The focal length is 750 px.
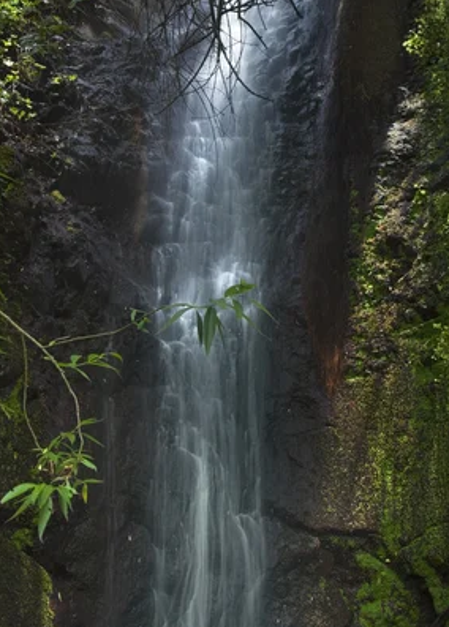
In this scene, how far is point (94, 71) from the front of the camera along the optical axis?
6.87 metres

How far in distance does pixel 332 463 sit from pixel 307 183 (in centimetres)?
272

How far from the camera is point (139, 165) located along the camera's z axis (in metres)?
6.98

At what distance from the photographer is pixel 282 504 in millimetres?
5917

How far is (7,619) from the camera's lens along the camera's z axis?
4.50m

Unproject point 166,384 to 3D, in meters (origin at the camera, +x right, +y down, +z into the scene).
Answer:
(-0.48, 0.59, 6.23)

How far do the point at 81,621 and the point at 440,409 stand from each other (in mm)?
2859

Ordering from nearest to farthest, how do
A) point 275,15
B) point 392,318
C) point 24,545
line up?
point 24,545 < point 392,318 < point 275,15

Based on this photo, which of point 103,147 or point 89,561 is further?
point 103,147

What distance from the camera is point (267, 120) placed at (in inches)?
302

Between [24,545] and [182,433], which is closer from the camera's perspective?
[24,545]

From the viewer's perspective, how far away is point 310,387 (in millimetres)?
6179

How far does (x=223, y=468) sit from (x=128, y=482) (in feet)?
2.61

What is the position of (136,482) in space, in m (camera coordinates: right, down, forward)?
(-0.67, 1.30, 5.84)

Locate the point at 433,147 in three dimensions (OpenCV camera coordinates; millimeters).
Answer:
(1690, -1339, 5957)

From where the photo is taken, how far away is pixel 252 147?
7572 mm

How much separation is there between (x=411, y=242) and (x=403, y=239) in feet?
0.31

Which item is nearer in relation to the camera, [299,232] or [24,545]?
[24,545]

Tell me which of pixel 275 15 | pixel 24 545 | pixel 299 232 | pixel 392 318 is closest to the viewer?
pixel 24 545

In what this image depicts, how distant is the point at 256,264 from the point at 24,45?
2.72 meters

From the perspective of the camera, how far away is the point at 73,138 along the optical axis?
6353 mm

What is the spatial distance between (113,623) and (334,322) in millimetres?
2824

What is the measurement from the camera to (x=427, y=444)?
535 cm
